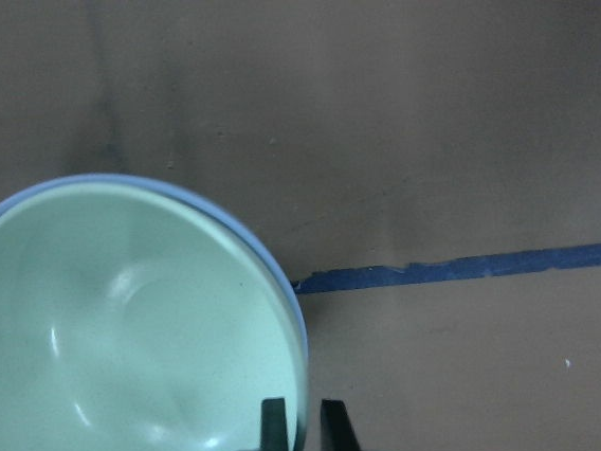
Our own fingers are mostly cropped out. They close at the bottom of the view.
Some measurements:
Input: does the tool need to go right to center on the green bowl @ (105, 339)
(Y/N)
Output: N.
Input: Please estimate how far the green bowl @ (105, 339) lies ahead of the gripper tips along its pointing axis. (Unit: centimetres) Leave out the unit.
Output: 5.8
